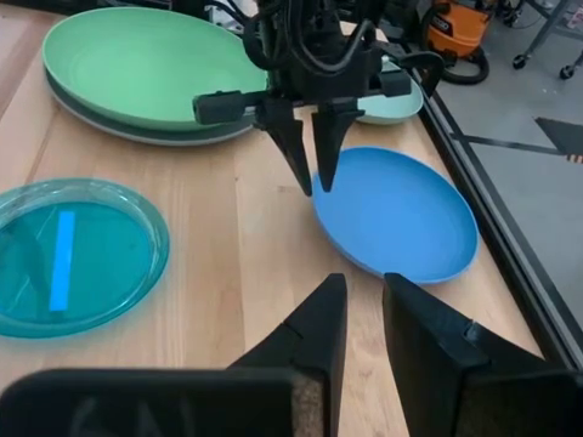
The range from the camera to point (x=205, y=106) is 29.0 centimetres.
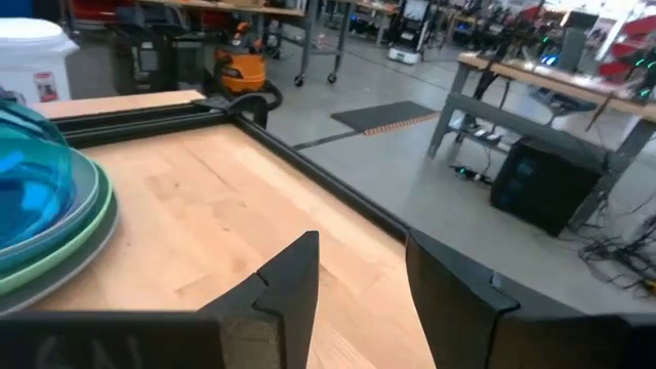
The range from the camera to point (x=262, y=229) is 40.1 centimetres.
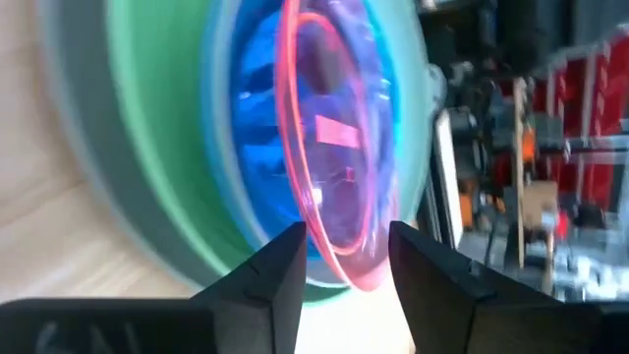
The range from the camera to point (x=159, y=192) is 10.3 centimetres.
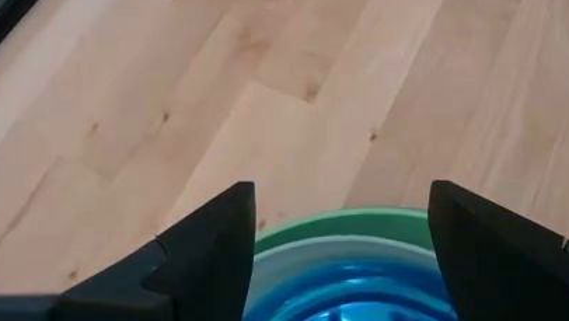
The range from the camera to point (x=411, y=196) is 26.0 centimetres.
